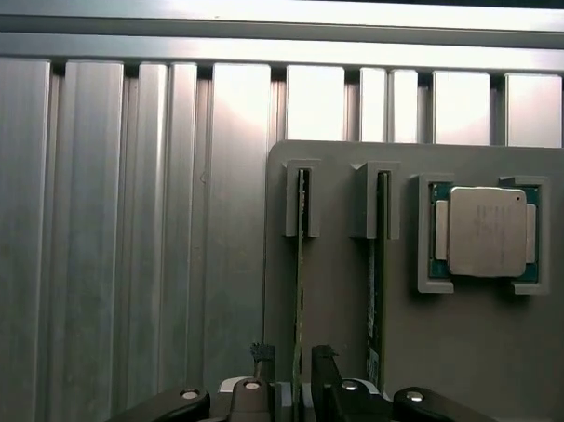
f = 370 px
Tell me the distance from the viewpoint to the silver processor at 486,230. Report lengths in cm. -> 17.4 cm
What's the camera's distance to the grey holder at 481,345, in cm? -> 18.6 cm
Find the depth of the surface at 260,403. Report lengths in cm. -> 9.4 cm
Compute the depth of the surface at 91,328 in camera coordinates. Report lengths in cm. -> 18.8 cm
